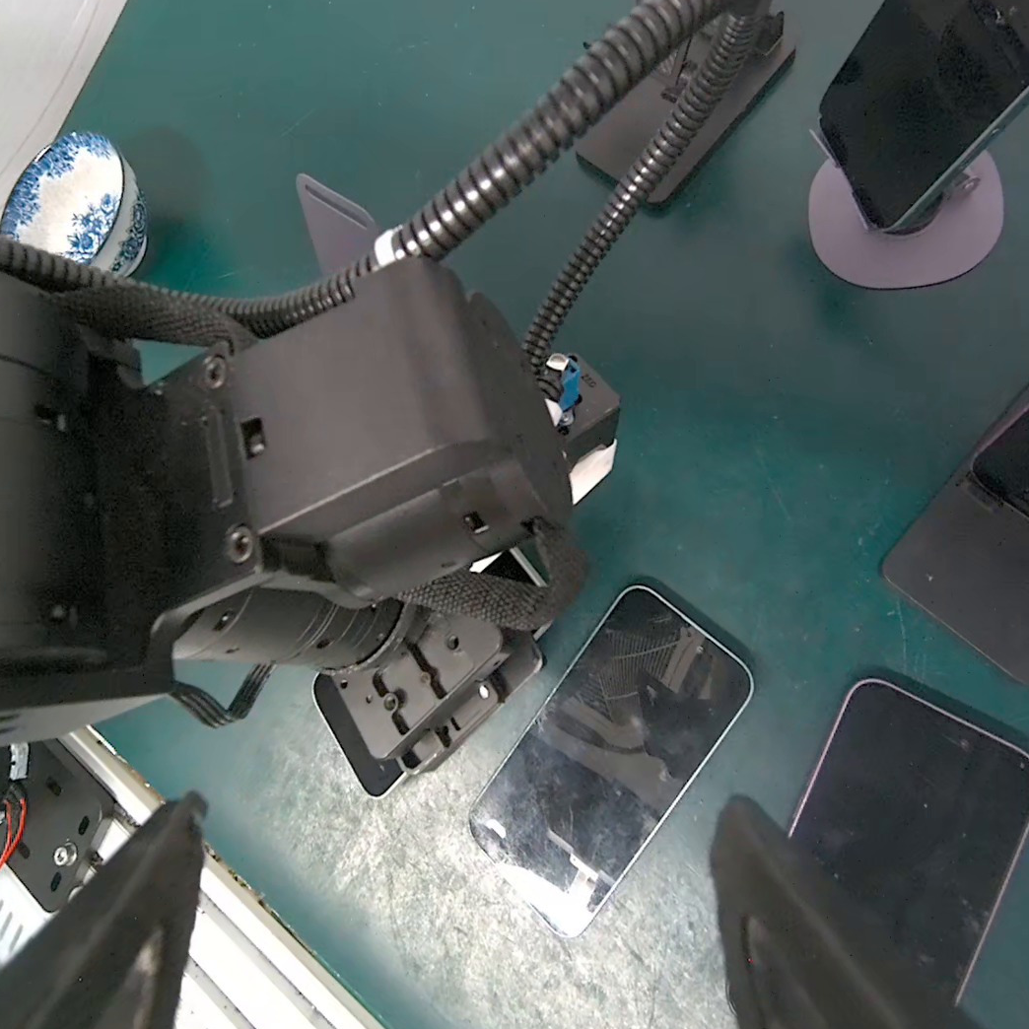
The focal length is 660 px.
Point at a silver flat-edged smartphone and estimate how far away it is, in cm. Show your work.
Position in the image: (583, 792)
Opposite edges: (514, 886), (698, 627)
Span in pixels = sqrt((698 - 514)^2 + (886 - 627)^2) = 318 px
True span: about 14.8 cm
Distance from the camera = focal length * true span / span in pixels = 660 * 14.8 / 318 = 30.7 cm
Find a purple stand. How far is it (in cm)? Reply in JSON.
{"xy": [930, 254], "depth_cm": 32.3}
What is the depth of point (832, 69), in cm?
36.3
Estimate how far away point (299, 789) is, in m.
0.373
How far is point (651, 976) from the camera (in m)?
0.294
